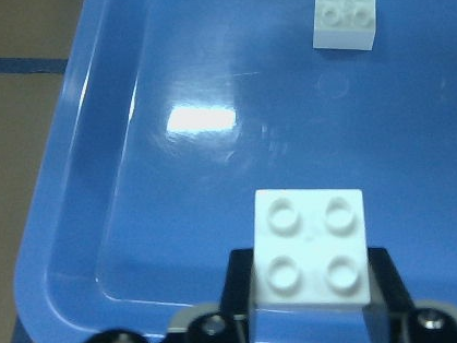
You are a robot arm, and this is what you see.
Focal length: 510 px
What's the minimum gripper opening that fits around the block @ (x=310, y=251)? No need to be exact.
3 cm.
